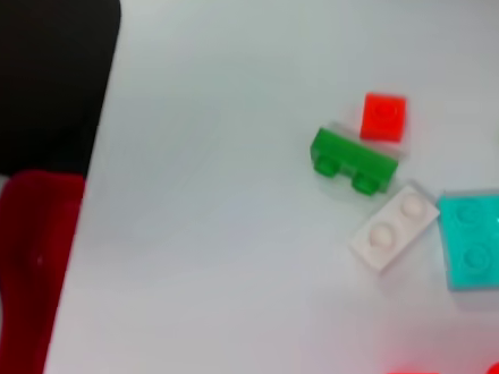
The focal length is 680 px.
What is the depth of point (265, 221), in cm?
26.3
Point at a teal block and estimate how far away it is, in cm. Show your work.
Pixel: (491, 238)
Edge pixels: (489, 194), (494, 287)
Apparent size = sqrt((494 - 489)^2 + (287 - 194)^2) = 93 px
Physical size: about 3.3 cm
Depth = focal length * physical size / apparent size = 680 * 3.3 / 93 = 24.1 cm
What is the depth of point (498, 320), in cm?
24.0
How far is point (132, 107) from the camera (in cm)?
28.9
